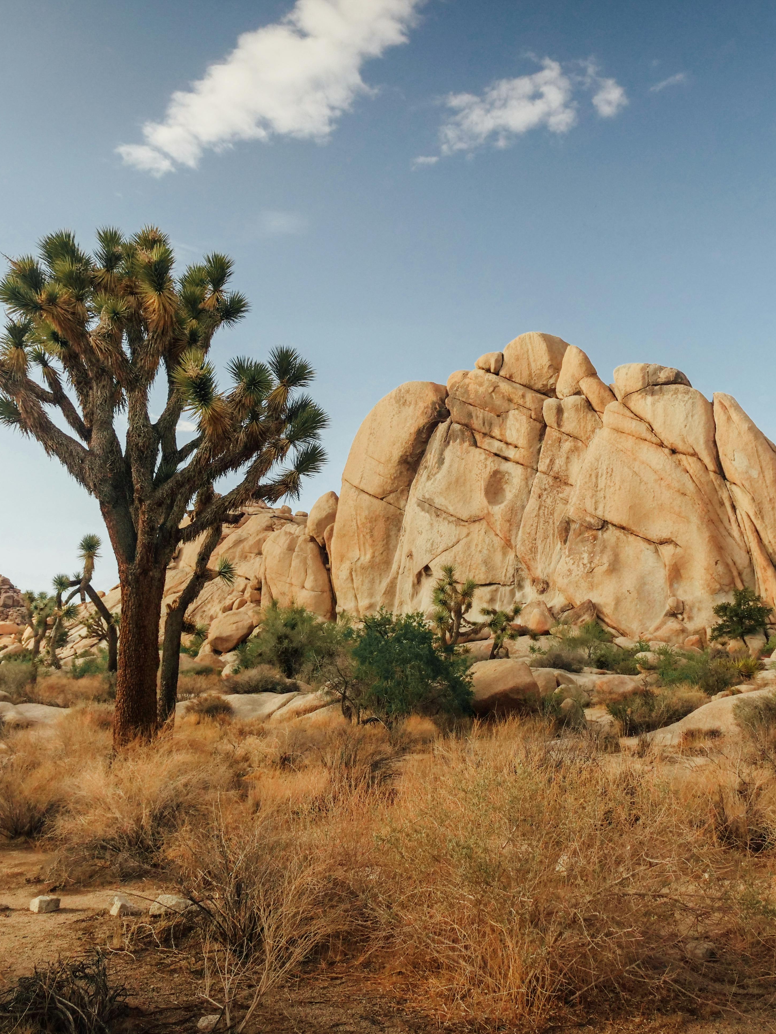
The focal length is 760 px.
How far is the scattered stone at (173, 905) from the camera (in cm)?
500.4
